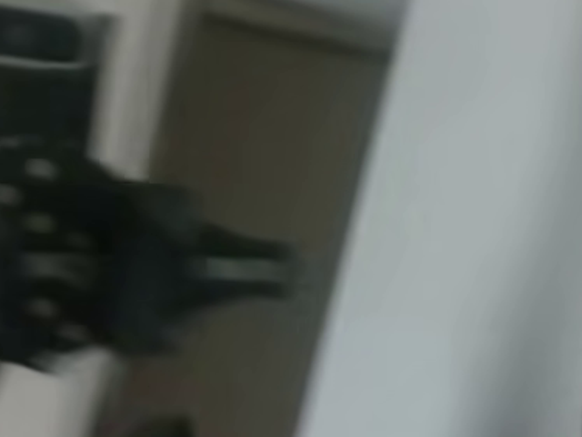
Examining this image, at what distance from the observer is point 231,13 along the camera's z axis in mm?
1567

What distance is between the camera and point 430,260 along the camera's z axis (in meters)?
0.663

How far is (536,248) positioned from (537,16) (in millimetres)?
157

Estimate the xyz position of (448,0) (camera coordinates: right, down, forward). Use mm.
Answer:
(125, -172, 735)

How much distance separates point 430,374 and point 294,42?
105.8 cm

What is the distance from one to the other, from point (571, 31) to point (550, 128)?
5.8 centimetres

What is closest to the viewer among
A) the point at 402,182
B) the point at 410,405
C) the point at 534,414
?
the point at 534,414

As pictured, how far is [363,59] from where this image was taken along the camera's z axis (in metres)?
1.628

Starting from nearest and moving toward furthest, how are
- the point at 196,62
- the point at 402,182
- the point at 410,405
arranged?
the point at 410,405 < the point at 402,182 < the point at 196,62

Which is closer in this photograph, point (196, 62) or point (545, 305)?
point (545, 305)

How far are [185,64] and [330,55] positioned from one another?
0.811 ft

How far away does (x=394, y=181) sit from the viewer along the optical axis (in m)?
0.760

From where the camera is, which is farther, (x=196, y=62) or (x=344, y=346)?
(x=196, y=62)

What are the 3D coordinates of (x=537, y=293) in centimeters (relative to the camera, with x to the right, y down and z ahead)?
(13.9, 4.2, 52.2)

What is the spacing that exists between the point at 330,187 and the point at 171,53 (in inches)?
14.47

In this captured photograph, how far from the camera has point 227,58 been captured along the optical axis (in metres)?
1.592

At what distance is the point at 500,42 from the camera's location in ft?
2.075

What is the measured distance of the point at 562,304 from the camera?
19.55 inches

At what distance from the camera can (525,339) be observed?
1.722 feet

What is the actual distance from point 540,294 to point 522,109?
129 mm

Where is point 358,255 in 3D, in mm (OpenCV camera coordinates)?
(58, 32, 799)

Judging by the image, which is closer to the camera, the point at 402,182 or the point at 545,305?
the point at 545,305

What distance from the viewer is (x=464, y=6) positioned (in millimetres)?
703
